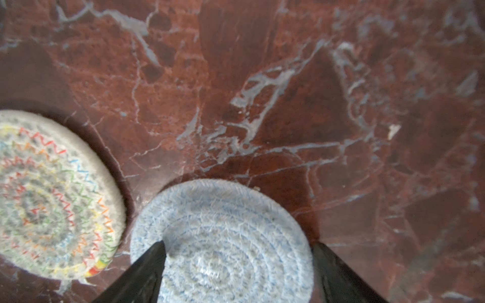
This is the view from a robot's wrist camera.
what move, relative to the hand itself, reaches the grey-blue coaster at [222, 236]
Measure in centimetres. Use a full sentence.
I can touch the grey-blue coaster with my fingertips by moving 0.8 centimetres to the left, 0.8 centimetres up and 0.1 centimetres forward.

